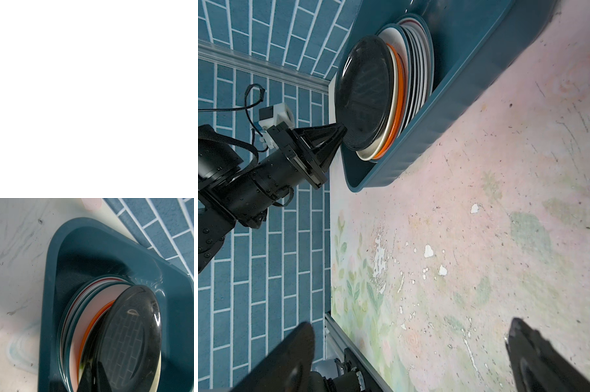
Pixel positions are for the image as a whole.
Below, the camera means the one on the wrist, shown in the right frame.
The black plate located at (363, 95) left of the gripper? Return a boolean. true
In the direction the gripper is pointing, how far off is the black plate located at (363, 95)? 303mm
